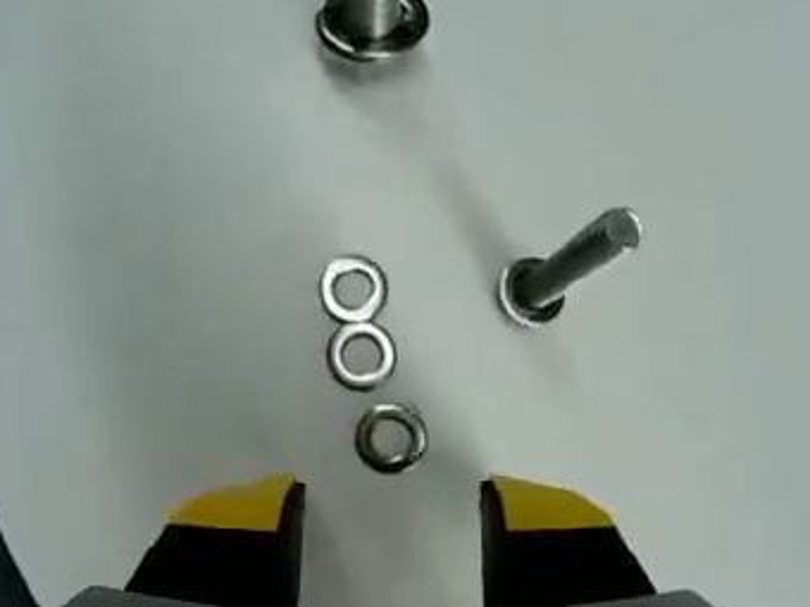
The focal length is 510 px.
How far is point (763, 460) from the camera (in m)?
0.130
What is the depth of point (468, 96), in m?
0.163
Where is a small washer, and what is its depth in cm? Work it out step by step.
Position in the image: (351, 332)
Opposite edges: (327, 355), (396, 355)
Size in the image = 396 − 327 = 69 px
Actual size ≈ 1.9 cm
Depth = focal length × actual size ÷ size in the image = 510 × 1.9 ÷ 69 = 14.0 cm
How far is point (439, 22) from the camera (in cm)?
17.2
